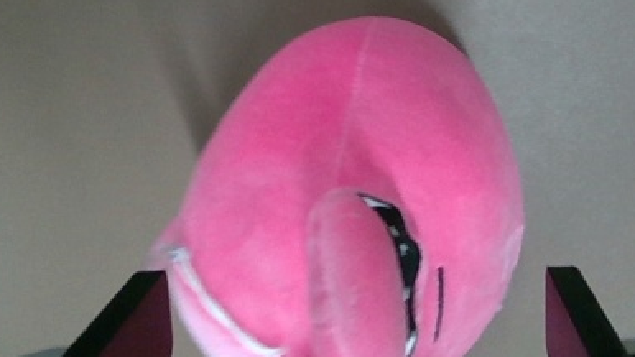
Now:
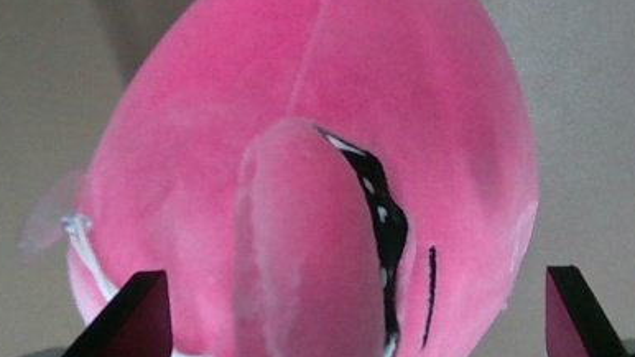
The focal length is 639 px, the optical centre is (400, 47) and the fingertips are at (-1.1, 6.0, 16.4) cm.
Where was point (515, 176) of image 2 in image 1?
[503, 210]
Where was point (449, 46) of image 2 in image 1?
[450, 117]
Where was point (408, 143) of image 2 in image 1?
[420, 193]
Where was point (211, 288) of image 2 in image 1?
[285, 301]
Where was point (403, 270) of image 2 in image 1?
[419, 286]
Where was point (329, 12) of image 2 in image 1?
[360, 96]
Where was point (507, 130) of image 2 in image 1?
[495, 177]
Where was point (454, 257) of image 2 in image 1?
[457, 274]
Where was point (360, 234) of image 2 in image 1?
[391, 267]
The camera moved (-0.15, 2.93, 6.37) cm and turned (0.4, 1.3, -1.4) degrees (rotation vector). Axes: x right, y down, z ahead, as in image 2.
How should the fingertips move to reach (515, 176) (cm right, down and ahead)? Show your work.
In image 1: (503, 210)
Lens distortion: small
With the camera's turn undone = (503, 210) rotated by (-0.4, -1.3, 1.4) degrees = (484, 216)
Parallax in y = 216 - 176 = 40 px
Pixels from centre = 216 - 47 = 169 px
Depth = (focal length × move down - pixels from centre × move ahead) / parallax = (639 × 2.93 - 169 × 6.37) / 40 = (1872.27 - 1076.53) / 40 = 795.74 / 40 = 19.9 cm
Right of the camera = (x - centre x) × depth / focal length = (515 - 400) × 19.9 / 639 = 3.6 cm
Down from the camera = (y - centre y) × depth / focal length = (176 - 47) × 19.9 / 639 = 4.0 cm
Offset = (right, down, depth) - fingertips = (3.6, 4.0, 19.9) - (-1.1, 6.0, 16.4) = (4.7, -2.0, 3.5) cm
Between the fingers? no
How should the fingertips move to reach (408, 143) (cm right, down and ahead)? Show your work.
In image 1: (420, 193)
Lens distortion: small
With the camera's turn undone = (420, 193) rotated by (-0.4, -1.3, 1.4) degrees = (402, 198)
Parallax in y = 198 - 143 = 55 px
Pixels from centre = 198 - 47 = 151 px
Depth = (focal length × move down - pixels from centre × move ahead) / parallax = (639 × 2.93 - 151 × 6.37) / 55 = (1872.27 - 961.87) / 55 = 910.4 / 55 = 16.6 cm
Right of the camera = (x - centre x) × depth / focal length = (408 - 400) × 16.6 / 639 = 0.2 cm
Down from the camera = (y - centre y) × depth / focal length = (143 - 47) × 16.6 / 639 = 2.5 cm
Offset = (right, down, depth) - fingertips = (0.2, 2.5, 16.6) - (-1.1, 6.0, 16.4) = (1.3, -3.5, 0.2) cm
Between the fingers? no
